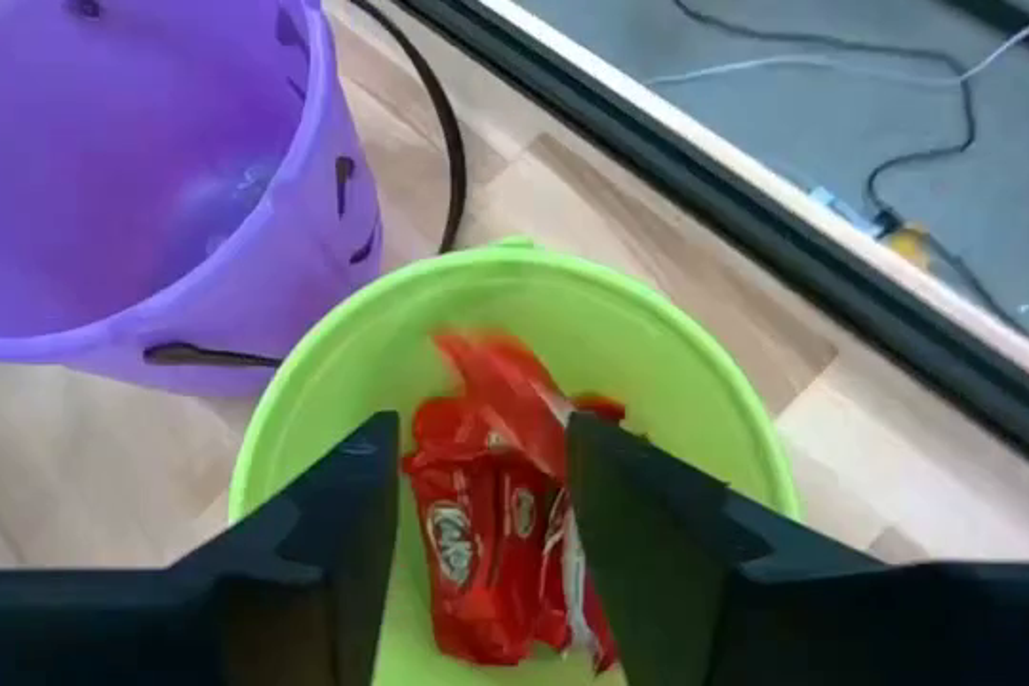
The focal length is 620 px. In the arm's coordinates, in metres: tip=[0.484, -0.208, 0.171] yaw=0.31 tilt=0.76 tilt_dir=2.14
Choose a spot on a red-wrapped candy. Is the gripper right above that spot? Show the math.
Red-wrapped candy: pixel (488, 524)
Spot straight below the gripper: (552, 518)
Error right in the picture ≈ -0.023 m
Error up in the picture ≈ -0.002 m
Picture right, in the arm's axes = (cos(yaw), sin(yaw)) = (cos(0.31), sin(0.31)) = (0.952, 0.305)
Picture up, in the arm's axes = (-sin(yaw), cos(yaw)) = (-0.305, 0.952)
Move = error right · picture right + error up · picture up = -0.023 · (0.952, 0.305) + (-0.002) · (-0.305, 0.952) = (-0.021, -0.009) m
Goal = tip + move = (0.484, -0.208) + (-0.021, -0.009) = (0.463, -0.217) m
Length of the move = √((-0.021)² + (-0.009)²) = 0.023 m
Lined up (within 0.02 m)? 0.023 ≥ 0.02, so no
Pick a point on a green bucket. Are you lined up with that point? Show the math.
Green bucket: pixel (669, 382)
Spot straight below the gripper: (552, 518)
Error right in the picture ≈ 0.041 m
Error up in the picture ≈ 0.034 m
Picture right, in the arm's axes = (cos(yaw), sin(yaw)) = (cos(0.31), sin(0.31)) = (0.952, 0.305)
Picture up, in the arm's axes = (-sin(yaw), cos(yaw)) = (-0.305, 0.952)
Move = error right · picture right + error up · picture up = 0.041 · (0.952, 0.305) + 0.034 · (-0.305, 0.952) = (0.029, 0.045) m
Goal = tip + move = (0.484, -0.208) + (0.029, 0.045) = (0.513, -0.163) m
Length of the move = √(0.029² + 0.045²) = 0.054 m
Lined up (within 0.02 m)? 0.054 ≥ 0.02, so no
